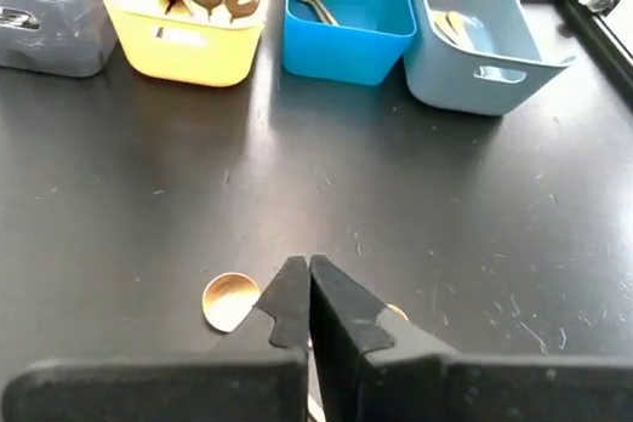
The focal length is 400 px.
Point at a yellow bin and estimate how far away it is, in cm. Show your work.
Position in the image: (183, 49)
Edges: (121, 43), (256, 43)
Apparent size = 256 - 121 = 135 px
Real size ~ 12.2 cm
Distance from the camera = focal length * real size / apparent size = 400 * 12.2 / 135 = 36.1 cm
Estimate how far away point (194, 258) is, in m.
0.297
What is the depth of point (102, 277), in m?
0.281
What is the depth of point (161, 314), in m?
0.273
